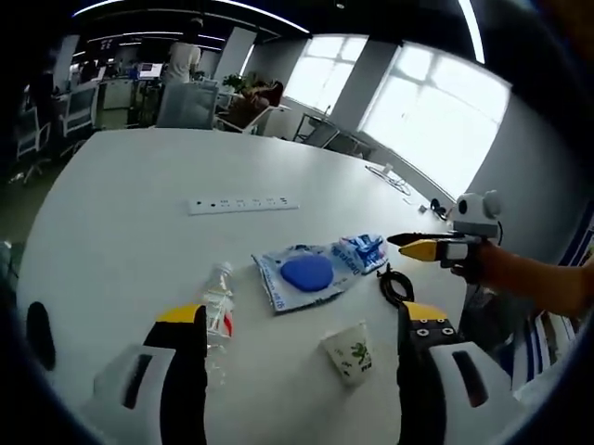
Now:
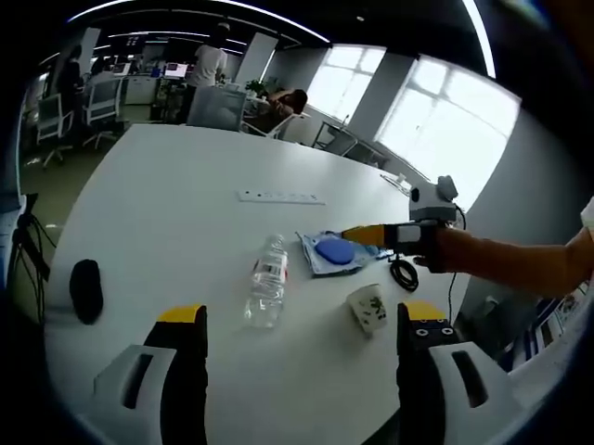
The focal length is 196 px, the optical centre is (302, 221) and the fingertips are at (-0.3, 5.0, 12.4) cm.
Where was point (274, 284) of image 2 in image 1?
[213, 338]
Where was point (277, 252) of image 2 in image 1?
[218, 294]
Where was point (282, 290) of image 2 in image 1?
[225, 346]
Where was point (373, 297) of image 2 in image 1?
[355, 343]
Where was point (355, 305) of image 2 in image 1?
[333, 353]
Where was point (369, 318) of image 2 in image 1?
[350, 370]
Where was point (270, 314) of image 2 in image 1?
[220, 371]
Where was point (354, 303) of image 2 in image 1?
[331, 350]
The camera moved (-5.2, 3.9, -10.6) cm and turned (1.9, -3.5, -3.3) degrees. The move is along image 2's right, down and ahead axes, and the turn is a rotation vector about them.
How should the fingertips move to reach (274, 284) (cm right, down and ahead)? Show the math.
Match in image 1: (213, 338)
Lens distortion: too large to triangulate
Depth ≈ 27.1 cm
Right of the camera ≈ -4.0 cm
Down from the camera ≈ 9.1 cm
Offset = (right, down, depth) - fingertips = (-4.0, 9.1, 27.1) - (-0.3, 5.0, 12.4) = (-3.7, 4.1, 14.7) cm
Would closing now pinch that exact spot? no
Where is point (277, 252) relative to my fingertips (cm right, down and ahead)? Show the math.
Match in image 1: (218, 294)
Lens distortion: too large to triangulate
Depth ≈ 32.0 cm
Right of the camera ≈ -4.0 cm
Down from the camera ≈ 5.2 cm
Offset = (right, down, depth) - fingertips = (-4.0, 5.2, 32.0) - (-0.3, 5.0, 12.4) = (-3.7, 0.2, 19.6) cm
Would closing now pinch that exact spot? no
